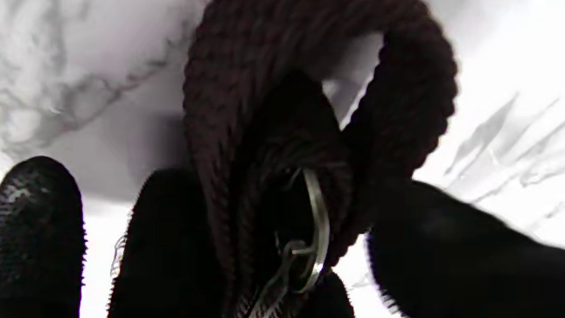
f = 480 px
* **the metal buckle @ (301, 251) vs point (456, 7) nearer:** metal buckle @ (301, 251)
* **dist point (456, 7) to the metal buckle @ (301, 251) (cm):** 7.3
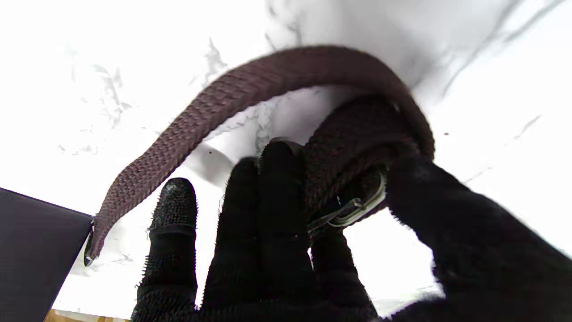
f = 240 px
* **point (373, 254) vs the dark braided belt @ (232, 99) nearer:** dark braided belt @ (232, 99)
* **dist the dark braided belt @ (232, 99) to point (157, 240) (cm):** 6.8
